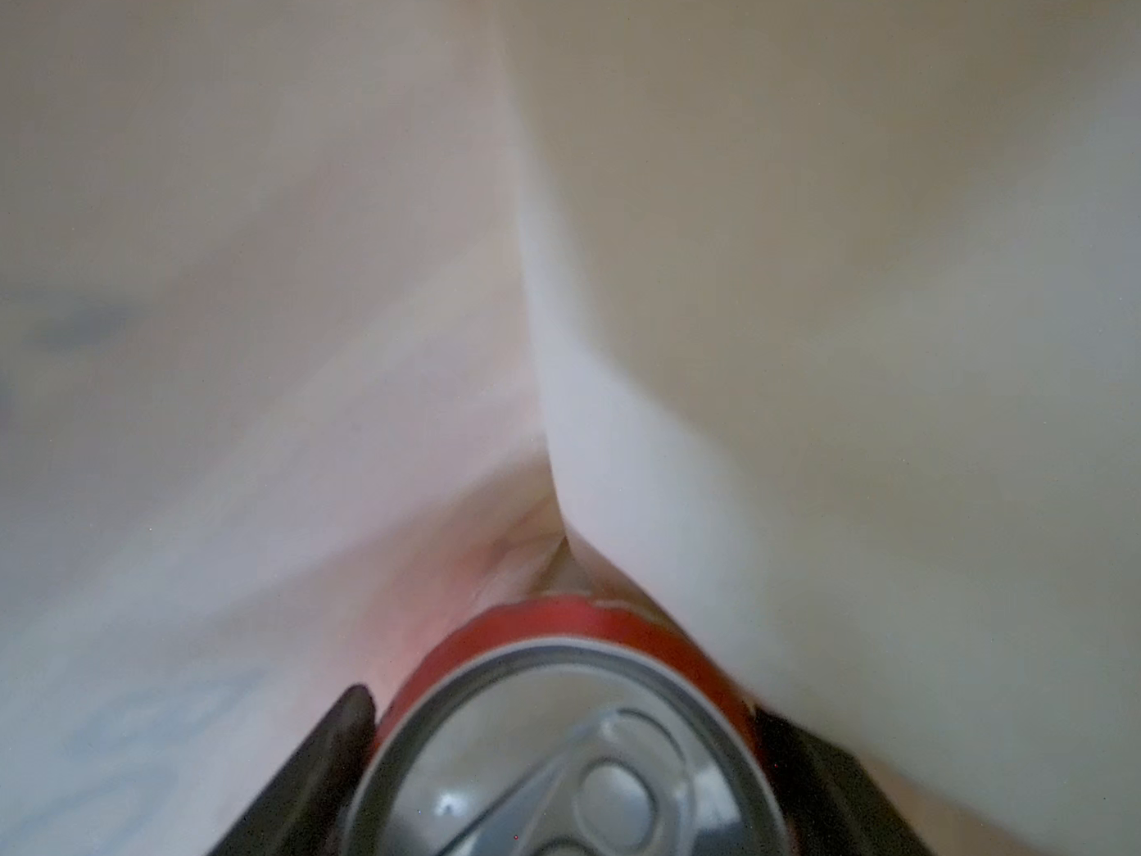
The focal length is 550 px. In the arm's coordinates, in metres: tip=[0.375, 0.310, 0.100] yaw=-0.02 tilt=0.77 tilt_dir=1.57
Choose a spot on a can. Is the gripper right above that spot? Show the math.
Can: at (568, 782)
Spot straight below the gripper: (559, 716)
Error right in the image ≈ 0.001 m
Error up in the image ≈ -0.001 m
Image right, in the arm's axes = (cos(yaw), sin(yaw)) = (cos(-0.02), sin(-0.02)) = (1.000, -0.020)
Image up, in the arm's axes = (-sin(yaw), cos(yaw)) = (0.020, 1.000)
Move = error right × image right + error up × image up = 0.001 × (1.000, -0.020) + (-0.001) × (0.020, 1.000) = (0.001, -0.001) m
New position = tip + move = (0.375, 0.310) + (0.001, -0.001) = (0.376, 0.309) m
Distance to move = √(0.001² + (-0.001)²) = 0.001 m
Lined up (within 0.02 m)? 0.001 < 0.02, so yes
